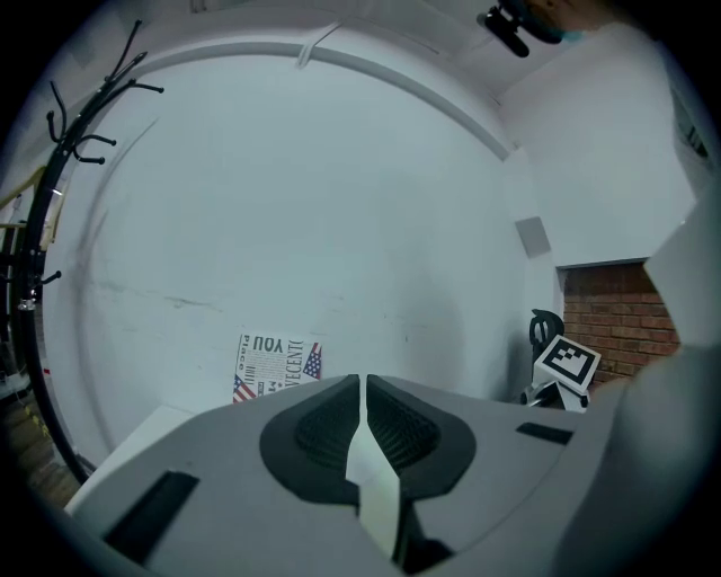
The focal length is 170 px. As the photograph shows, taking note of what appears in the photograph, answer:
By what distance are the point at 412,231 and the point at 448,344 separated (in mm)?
382

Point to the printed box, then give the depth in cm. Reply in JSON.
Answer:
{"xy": [275, 367], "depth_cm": 30.1}

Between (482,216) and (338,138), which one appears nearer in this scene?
(338,138)

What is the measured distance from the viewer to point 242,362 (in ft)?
0.922

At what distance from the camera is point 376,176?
0.450 meters

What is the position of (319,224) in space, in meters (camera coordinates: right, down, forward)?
(-0.104, -0.156, 0.392)

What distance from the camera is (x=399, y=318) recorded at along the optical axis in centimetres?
45.6

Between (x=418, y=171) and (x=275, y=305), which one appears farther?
(x=418, y=171)

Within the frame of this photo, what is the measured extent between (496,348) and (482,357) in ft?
0.369

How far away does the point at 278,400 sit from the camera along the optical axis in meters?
0.070

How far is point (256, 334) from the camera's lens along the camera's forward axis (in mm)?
313

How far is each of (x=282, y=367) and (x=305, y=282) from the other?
0.191 m

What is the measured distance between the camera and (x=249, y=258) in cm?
33.6

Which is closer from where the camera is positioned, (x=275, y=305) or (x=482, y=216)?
(x=275, y=305)

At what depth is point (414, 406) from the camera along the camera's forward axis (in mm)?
68

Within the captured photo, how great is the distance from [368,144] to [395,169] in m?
0.119

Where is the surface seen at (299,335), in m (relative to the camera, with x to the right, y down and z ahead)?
(-0.143, 0.105, 0.364)

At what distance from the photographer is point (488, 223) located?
632 millimetres
